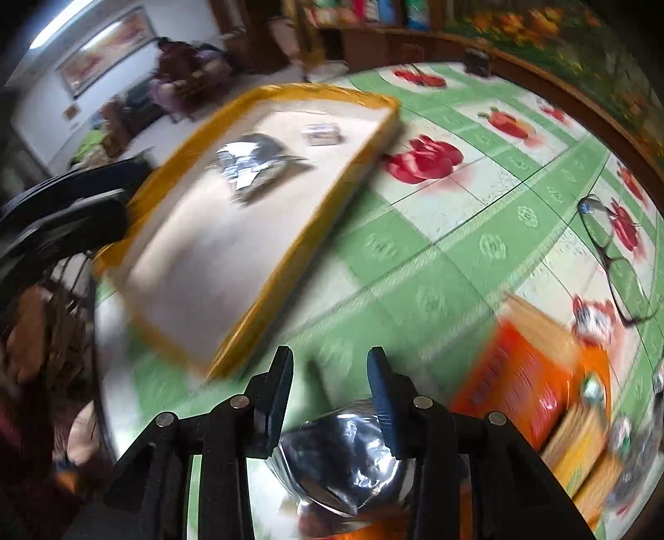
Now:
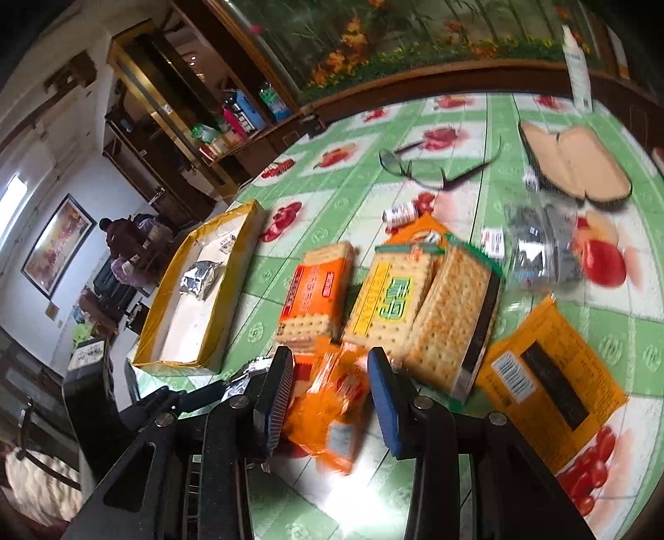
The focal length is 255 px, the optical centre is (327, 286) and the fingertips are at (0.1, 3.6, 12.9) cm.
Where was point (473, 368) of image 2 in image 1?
out of view
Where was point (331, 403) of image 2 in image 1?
out of view
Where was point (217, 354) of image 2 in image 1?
[245, 360]
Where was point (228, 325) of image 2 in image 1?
[282, 303]
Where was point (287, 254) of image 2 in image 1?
[433, 236]
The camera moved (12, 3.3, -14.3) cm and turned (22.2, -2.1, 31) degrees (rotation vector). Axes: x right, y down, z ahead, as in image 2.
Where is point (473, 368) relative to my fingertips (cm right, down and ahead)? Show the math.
Same point in image 1: out of view, so can't triangulate
Estimated depth: about 12.3 cm
Right of the camera: about 8.3 cm
Down from the camera: about 4.6 cm
Offset = (right, down, depth) - fingertips = (8.3, 4.6, 12.3) - (0.1, 3.6, 12.9) = (8.2, 1.0, -0.6) cm
Between the fingers? no
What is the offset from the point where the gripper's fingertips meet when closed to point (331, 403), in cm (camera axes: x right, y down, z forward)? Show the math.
Same point in image 1: out of view, so can't triangulate
Estimated depth: about 14.4 cm
Right of the camera: about 0.2 cm
Down from the camera: about 7.1 cm
Offset = (right, down, depth) - fingertips = (0.2, 7.1, 14.4) - (0.1, 3.6, 12.9) = (0.1, 3.5, 1.5) cm
Between the fingers? no
